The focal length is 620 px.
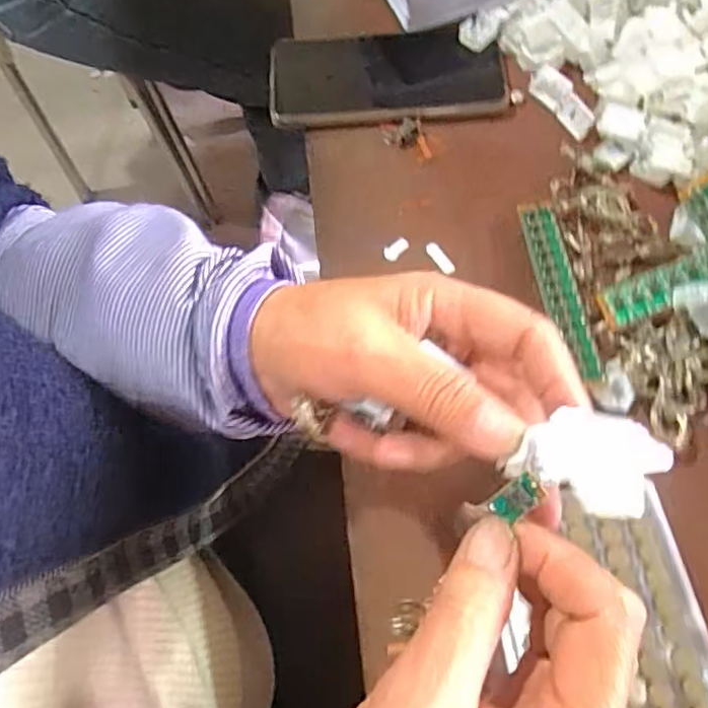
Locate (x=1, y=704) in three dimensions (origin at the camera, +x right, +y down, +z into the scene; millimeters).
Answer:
(-128, 126, 232)

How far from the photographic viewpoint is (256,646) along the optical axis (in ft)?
1.368

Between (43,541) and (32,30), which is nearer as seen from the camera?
(43,541)

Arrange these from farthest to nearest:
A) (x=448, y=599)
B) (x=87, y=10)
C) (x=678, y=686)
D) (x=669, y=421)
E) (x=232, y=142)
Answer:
1. (x=232, y=142)
2. (x=87, y=10)
3. (x=669, y=421)
4. (x=678, y=686)
5. (x=448, y=599)

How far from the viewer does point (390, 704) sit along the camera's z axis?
0.579ft

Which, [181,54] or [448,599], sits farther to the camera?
[181,54]

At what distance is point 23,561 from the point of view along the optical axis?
239mm

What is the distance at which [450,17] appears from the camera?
45.8 centimetres

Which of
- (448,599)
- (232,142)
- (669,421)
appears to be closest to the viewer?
(448,599)

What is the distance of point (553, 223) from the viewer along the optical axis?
0.384m

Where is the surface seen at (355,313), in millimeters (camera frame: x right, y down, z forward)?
(0, -16, 239)

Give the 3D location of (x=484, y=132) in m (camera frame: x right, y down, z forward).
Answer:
(0.091, -0.157, 0.432)

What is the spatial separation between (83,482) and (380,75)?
0.395 meters

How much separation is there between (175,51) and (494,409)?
77.0cm

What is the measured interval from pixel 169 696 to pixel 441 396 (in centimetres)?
23.5

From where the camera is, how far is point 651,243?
1.256 feet

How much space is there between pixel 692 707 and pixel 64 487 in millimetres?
289

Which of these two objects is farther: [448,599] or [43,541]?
[43,541]

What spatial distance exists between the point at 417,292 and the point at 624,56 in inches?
11.53

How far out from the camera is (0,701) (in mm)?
232

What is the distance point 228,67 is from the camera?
815 mm

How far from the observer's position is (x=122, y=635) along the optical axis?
0.304m

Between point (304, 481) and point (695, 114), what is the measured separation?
0.694m
